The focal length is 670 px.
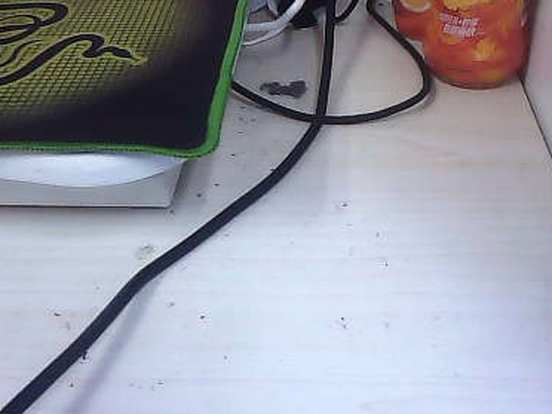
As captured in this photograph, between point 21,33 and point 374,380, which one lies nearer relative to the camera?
point 374,380

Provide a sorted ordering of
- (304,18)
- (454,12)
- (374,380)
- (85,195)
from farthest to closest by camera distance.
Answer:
1. (304,18)
2. (454,12)
3. (85,195)
4. (374,380)

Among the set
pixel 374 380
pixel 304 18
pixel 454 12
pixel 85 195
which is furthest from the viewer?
pixel 304 18

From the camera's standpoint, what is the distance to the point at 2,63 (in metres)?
0.33

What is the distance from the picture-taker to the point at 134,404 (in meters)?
0.26

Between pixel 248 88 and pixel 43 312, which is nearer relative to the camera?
pixel 43 312

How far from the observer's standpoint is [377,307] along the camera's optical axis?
288mm

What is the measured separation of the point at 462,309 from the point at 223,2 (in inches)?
8.25

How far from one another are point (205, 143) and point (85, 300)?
0.291 feet

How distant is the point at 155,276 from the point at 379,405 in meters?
0.12

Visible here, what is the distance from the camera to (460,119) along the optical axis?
39.7 cm

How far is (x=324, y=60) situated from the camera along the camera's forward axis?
431 millimetres

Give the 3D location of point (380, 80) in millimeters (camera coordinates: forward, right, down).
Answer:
(435, 68, -82)

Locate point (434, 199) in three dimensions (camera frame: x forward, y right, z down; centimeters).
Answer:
(34.1, 8.1, -0.4)

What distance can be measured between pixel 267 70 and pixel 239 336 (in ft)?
0.73

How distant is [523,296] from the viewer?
0.946ft

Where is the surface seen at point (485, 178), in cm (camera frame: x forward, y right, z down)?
(35.2, 11.2, -1.5)

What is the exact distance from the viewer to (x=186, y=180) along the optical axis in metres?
0.36

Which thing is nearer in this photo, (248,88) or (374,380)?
(374,380)

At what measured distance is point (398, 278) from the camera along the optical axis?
0.984 feet

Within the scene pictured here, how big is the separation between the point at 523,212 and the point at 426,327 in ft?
0.30

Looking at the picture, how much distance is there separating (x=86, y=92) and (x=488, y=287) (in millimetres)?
198

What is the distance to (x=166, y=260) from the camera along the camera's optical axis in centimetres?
31.5
